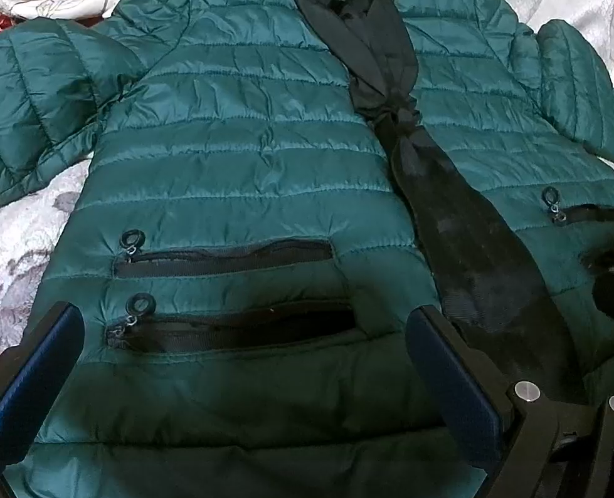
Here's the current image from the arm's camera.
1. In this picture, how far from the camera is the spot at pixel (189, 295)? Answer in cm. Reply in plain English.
Somewhere near 17.6cm.
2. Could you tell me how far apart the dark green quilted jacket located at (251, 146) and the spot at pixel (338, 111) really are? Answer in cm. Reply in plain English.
Looks like 9.0cm.
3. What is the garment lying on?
The garment is lying on a pale, patterned surface.
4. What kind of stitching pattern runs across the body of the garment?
Horizontal quilted lines
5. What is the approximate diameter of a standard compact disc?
About 12 centimetres
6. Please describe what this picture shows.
A dark green quilted jacket with zippered pockets and a knotted black strip of fabric lies on a pale, patterned surface, with dark gripper fingers visible at the lower edge.
